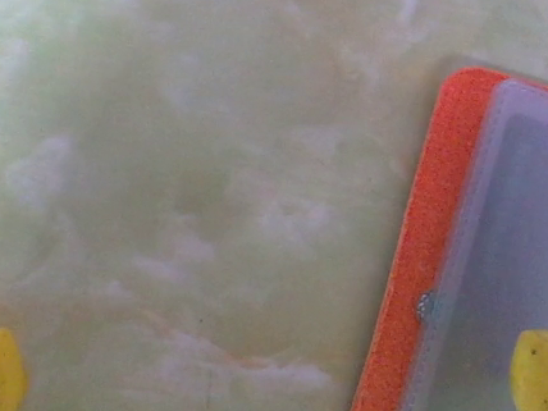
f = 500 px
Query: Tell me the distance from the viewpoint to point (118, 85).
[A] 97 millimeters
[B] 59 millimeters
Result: [A]
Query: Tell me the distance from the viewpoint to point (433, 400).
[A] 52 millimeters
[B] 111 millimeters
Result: [B]
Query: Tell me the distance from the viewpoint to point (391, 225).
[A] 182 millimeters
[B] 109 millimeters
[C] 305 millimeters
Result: [B]
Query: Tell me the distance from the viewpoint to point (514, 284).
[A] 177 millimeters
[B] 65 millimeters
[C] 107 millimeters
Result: [C]
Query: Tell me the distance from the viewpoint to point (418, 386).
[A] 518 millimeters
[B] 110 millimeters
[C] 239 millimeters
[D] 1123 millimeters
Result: [B]
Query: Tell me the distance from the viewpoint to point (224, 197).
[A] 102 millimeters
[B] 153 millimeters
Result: [A]
